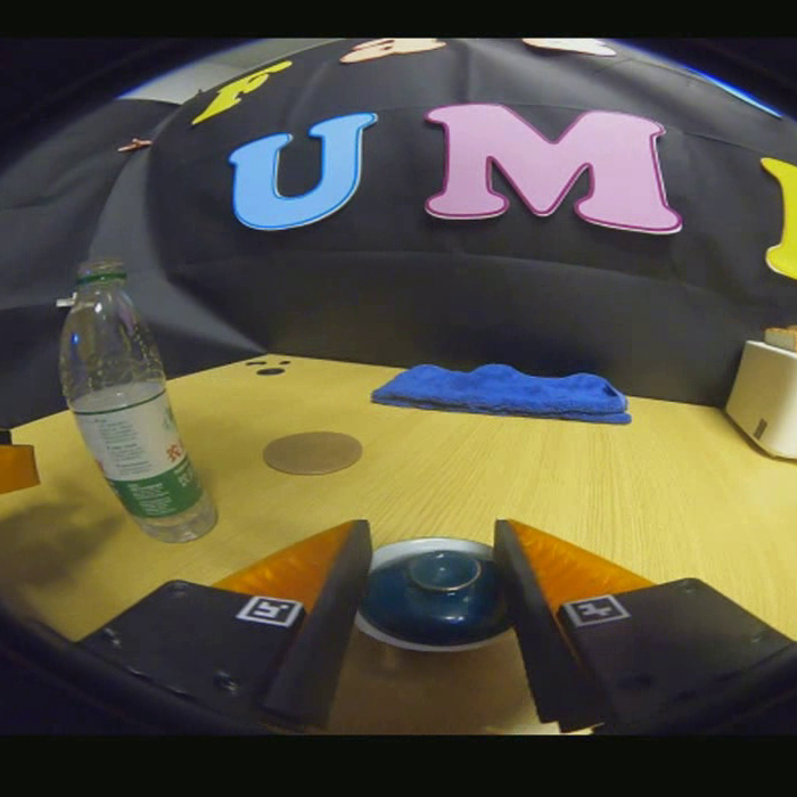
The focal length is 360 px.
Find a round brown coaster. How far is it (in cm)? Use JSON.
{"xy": [307, 453], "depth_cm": 32.6}
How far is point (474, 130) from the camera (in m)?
0.401
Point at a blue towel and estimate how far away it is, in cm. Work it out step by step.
Pixel: (494, 391)
Endpoints: (389, 381), (626, 399)
Apparent span = √((626 − 389)² + (399 − 381)²) = 238 px
True span ≈ 33.0 cm
Distance = focal length × true span ÷ apparent span = 360 × 33.0 ÷ 238 = 49.9 cm
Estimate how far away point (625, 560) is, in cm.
19.4
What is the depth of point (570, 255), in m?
0.452
